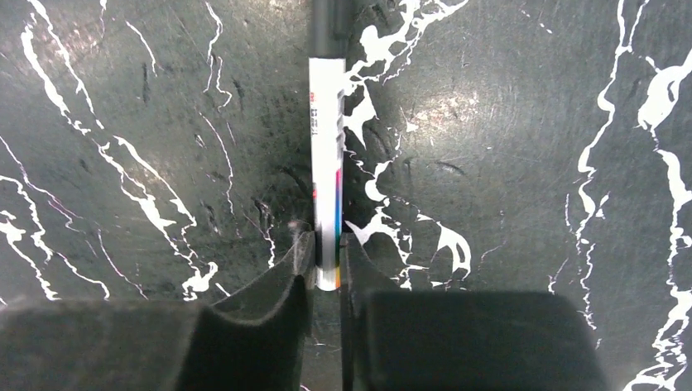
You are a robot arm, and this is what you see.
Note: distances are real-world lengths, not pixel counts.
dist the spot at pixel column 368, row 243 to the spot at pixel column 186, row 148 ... 81 millimeters
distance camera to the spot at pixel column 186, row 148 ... 133 millimeters
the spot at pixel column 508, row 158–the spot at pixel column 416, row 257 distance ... 55 millimeters
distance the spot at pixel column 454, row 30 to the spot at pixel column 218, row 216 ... 111 millimeters
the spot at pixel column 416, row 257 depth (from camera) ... 156 millimeters
